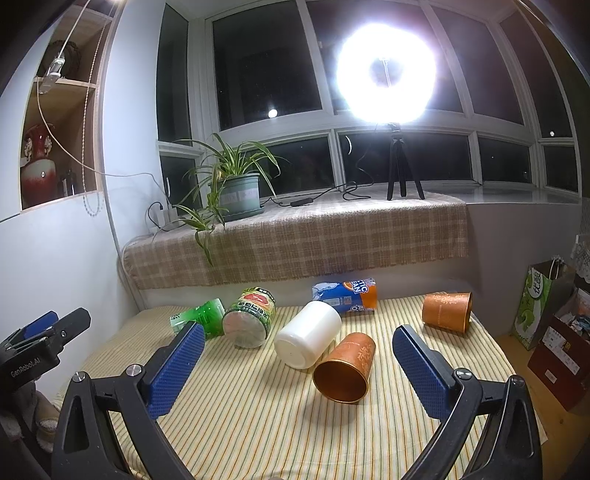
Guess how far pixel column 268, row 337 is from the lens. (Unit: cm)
That's 40.7 centimeters.
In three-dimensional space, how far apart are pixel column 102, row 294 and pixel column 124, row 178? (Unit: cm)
roughly 37.6 centimeters
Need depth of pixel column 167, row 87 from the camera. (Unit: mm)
It's 906 millimeters away.
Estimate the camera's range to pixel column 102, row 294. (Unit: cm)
46.6 centimeters from the camera.
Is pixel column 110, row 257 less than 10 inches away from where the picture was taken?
no
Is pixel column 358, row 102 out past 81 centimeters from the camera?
no
